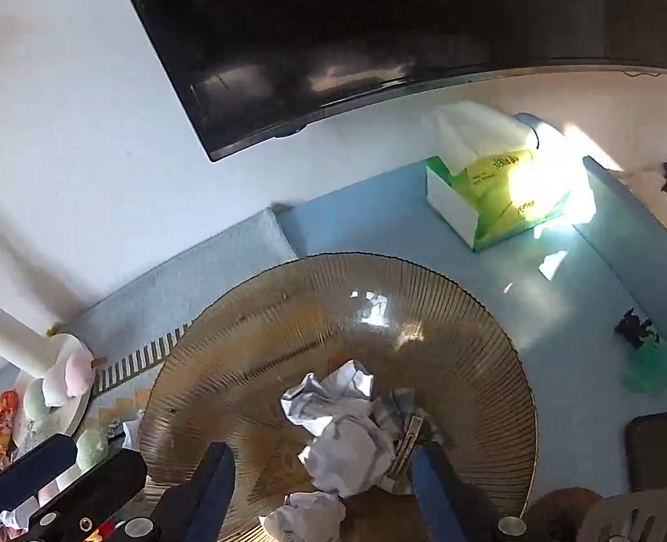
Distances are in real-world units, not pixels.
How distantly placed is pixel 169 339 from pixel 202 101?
0.809 feet

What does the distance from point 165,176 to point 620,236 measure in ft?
1.50

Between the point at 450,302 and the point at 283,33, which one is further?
the point at 450,302

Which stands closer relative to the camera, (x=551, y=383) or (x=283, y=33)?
(x=283, y=33)

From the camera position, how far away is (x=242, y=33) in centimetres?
21.3

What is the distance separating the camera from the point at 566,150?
344 mm

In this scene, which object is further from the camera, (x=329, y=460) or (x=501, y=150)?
(x=501, y=150)

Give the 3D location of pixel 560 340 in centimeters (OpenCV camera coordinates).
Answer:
(20.0, 5.2, 29.7)

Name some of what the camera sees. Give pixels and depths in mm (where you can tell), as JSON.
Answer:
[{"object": "green tissue box", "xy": [500, 194], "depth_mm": 336}, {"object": "dark phone", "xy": [664, 472]}, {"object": "ribbed amber glass plate", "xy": [469, 358]}, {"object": "metal spatula", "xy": [626, 519], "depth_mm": 126}]

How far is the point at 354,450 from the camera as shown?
23.9cm

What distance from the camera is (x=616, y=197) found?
0.972ft

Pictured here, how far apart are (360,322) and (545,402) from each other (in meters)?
0.17

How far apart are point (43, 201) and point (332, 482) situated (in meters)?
0.38

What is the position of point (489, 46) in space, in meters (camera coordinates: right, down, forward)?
(0.128, -0.195, 0.269)

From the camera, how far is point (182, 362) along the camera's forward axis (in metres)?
0.28

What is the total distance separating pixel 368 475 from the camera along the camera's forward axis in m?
0.23

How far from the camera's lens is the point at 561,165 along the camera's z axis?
1.134ft

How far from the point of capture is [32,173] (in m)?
0.29
